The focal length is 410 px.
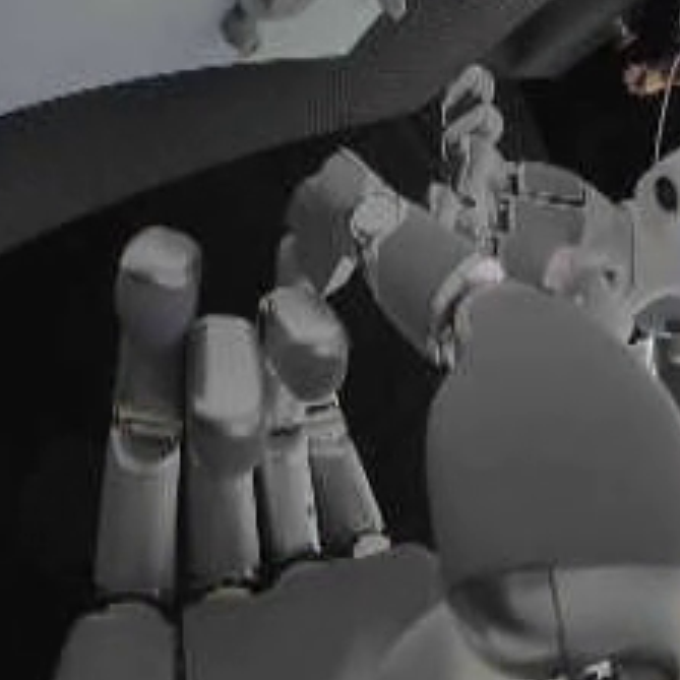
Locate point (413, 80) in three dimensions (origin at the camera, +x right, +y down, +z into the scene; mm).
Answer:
(106, -317, 575)

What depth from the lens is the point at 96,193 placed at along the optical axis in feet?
0.99

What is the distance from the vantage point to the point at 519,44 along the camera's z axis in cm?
116.9

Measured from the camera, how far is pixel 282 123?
0.44m

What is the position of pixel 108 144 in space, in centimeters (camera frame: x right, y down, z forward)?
(-16.7, -10.7, 25.8)

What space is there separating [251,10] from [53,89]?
0.11 m

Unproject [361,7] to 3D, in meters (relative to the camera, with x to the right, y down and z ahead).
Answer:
(0.013, -0.218, 0.296)

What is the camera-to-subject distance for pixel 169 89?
9.79 inches

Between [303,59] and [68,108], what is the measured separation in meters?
0.20

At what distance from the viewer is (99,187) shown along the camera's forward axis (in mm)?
297

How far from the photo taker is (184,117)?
29.5 cm

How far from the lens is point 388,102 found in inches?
24.03

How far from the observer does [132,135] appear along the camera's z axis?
0.880ft

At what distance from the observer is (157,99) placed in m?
0.25
